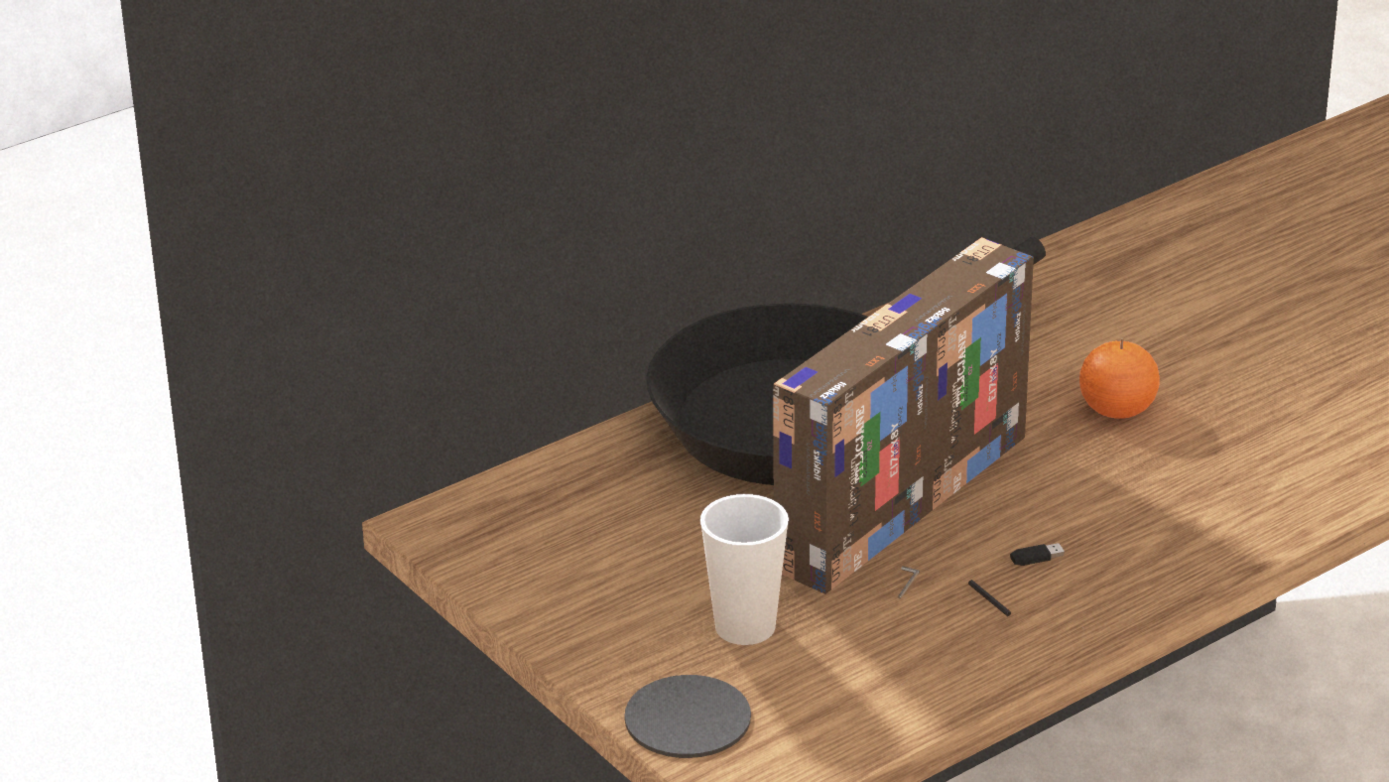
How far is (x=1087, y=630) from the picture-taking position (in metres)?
2.474

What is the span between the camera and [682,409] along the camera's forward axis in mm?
2737

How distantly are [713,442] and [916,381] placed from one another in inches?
9.54

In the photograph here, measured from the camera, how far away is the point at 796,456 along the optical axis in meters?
2.468

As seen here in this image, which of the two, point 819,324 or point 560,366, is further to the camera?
point 560,366

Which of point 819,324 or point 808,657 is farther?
point 819,324

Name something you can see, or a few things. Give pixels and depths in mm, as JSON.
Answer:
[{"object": "box", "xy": [902, 412], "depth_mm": 2517}, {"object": "coaster", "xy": [688, 716], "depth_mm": 2388}]

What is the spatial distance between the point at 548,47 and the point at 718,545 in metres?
0.668

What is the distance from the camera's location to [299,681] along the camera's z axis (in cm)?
305.7

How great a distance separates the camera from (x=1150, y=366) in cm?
269.5

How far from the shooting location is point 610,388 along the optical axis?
3.141 meters

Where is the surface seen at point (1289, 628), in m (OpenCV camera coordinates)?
(0.743, 0.297, 4.002)

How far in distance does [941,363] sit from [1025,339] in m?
0.128

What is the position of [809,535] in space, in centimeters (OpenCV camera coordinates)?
(8.9, 11.3, 249.9)

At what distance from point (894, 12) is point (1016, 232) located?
0.359 m

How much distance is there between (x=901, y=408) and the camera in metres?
2.513

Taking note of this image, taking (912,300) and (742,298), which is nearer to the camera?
(912,300)

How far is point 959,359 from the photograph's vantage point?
2562 mm
